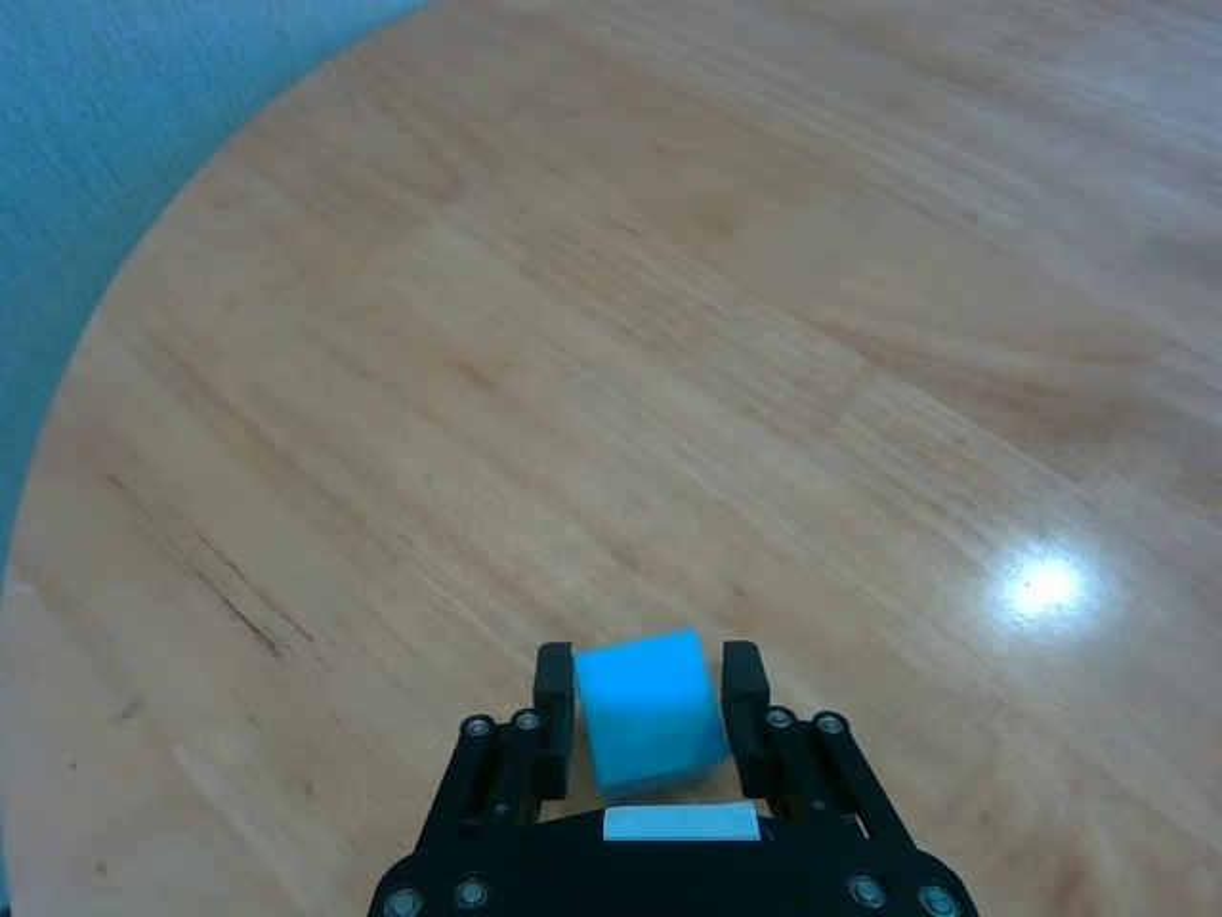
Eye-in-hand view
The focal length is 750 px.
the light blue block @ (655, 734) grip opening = 2.9 cm
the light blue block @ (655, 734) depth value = 16.6 cm
